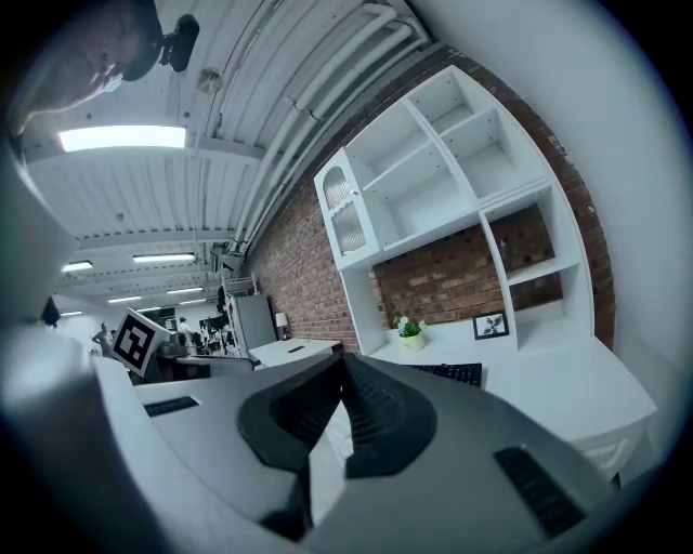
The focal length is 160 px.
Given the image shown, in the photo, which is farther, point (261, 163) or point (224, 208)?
point (224, 208)

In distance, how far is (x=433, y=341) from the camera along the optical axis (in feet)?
2.52

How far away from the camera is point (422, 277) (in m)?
0.89

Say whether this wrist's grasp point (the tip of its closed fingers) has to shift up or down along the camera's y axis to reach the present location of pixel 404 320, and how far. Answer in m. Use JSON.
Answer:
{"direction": "down", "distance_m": 0.182}

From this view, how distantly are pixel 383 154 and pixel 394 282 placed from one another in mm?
815

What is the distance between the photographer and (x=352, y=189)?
0.77m

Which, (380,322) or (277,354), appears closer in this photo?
(380,322)

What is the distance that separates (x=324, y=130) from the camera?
118.5cm

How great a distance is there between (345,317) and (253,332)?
1.81 meters

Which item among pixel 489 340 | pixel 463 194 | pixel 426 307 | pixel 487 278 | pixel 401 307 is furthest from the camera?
pixel 401 307

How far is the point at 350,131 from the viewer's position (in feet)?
3.73

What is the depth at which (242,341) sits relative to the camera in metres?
2.22

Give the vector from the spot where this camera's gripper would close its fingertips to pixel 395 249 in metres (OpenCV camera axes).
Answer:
(0.238, -0.168, 0.643)

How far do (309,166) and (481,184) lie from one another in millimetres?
1643

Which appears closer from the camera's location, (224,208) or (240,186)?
(240,186)

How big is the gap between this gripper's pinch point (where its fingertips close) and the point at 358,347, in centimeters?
131.4

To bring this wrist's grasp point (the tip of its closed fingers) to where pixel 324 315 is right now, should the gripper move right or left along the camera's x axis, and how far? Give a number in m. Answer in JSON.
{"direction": "left", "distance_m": 0.216}

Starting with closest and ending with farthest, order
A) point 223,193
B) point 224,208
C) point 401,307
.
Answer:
point 401,307
point 223,193
point 224,208

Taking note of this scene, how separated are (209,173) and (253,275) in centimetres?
221.9

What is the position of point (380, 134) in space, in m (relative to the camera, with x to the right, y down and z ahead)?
(0.182, -0.751, 0.719)

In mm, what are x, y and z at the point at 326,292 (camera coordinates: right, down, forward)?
(-192, 180, 1536)

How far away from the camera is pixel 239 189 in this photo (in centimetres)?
204.3

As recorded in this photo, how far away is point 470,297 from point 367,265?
1.999 ft

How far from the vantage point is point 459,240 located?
731 millimetres

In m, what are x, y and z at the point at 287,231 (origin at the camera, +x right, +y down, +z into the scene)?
(-0.767, -0.554, 2.018)

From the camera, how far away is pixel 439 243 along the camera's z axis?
80.7 centimetres

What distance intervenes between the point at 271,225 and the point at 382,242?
226.0cm
